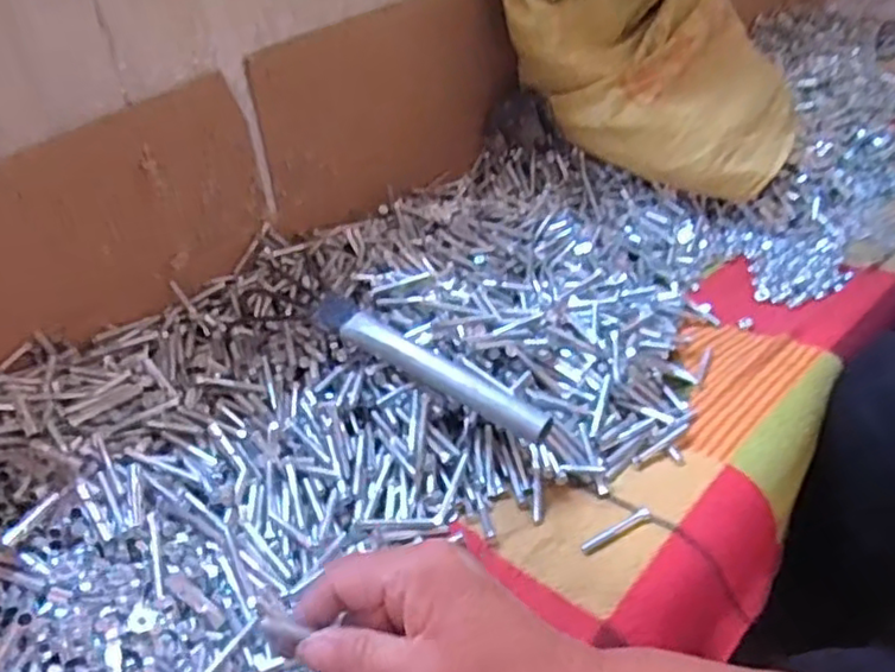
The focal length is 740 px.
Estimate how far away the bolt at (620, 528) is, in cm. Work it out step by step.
Edges: (581, 550), (650, 512)
Actual span: about 5.5 cm
Span in pixels = sqrt((650 - 581)^2 + (550 - 512)^2) = 79 px
Depth = focal length * actual span / span in pixels = 740 * 5.5 / 79 = 51.5 cm
